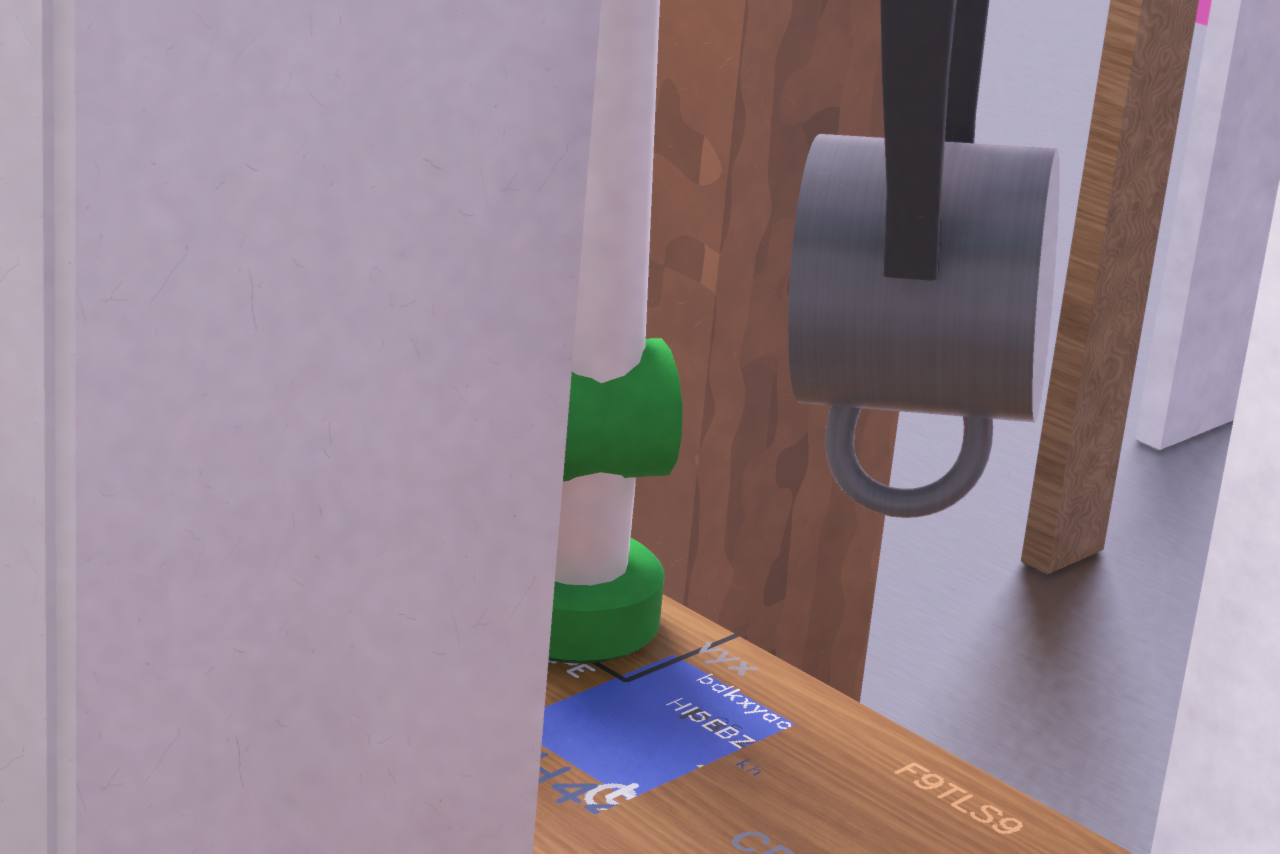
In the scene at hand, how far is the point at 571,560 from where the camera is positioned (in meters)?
1.30

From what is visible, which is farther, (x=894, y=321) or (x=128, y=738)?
(x=894, y=321)

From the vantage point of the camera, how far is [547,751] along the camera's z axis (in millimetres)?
1232

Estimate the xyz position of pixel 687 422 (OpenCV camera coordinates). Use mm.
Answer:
(43, -4, 2480)

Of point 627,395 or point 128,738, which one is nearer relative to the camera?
point 128,738

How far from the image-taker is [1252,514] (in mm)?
2544

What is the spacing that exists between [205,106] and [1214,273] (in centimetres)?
316.0

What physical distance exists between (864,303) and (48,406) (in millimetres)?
276

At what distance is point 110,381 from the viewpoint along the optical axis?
72.2 cm

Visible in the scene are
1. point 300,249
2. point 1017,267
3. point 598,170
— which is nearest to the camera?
point 300,249

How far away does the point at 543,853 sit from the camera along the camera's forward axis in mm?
1156

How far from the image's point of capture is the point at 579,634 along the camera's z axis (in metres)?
1.30

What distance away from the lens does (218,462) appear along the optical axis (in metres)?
0.76

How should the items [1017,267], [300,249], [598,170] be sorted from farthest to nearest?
[598,170] > [1017,267] > [300,249]

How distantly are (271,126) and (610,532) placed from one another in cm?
58.7

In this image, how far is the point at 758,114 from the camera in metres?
2.37

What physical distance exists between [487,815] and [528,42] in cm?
27.2

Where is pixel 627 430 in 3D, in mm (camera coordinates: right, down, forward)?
(-6, 2, 1269)

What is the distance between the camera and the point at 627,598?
4.270ft

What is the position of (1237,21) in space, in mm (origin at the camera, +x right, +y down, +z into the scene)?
(783, -531, 3550)

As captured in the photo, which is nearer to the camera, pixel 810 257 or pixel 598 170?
pixel 810 257

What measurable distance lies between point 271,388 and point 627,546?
56.1 cm

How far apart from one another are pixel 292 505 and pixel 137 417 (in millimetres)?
73
